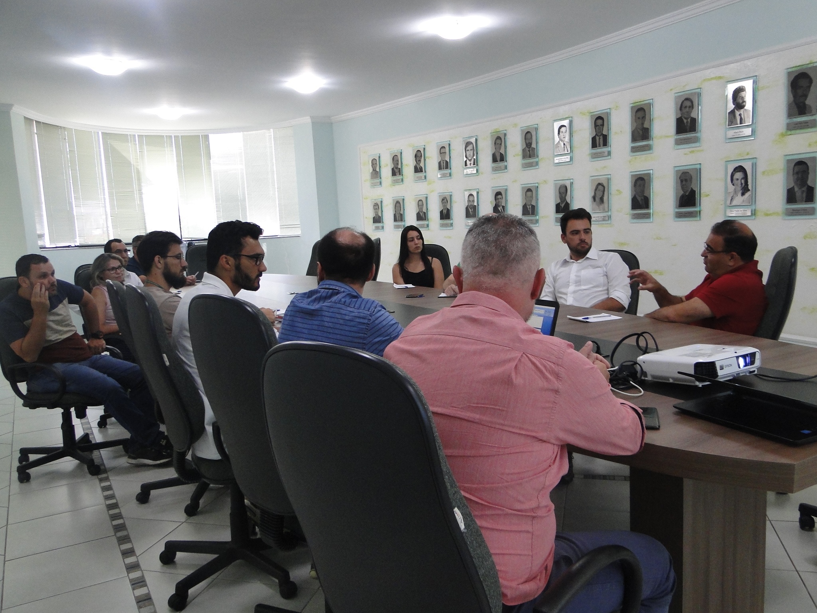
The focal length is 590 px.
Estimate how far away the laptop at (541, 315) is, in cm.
220.1
